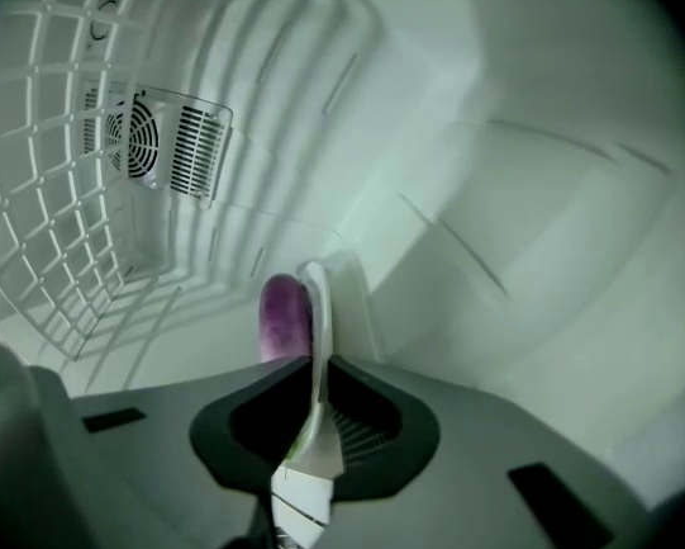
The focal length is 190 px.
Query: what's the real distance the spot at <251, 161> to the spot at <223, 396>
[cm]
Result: Just about 18.2 centimetres.
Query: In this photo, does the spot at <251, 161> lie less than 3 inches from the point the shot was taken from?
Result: no
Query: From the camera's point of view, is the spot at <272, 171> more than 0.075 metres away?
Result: yes
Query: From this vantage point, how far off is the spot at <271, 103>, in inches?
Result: Depth: 4.6 inches.
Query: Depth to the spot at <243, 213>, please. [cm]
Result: 18.2 centimetres from the camera.
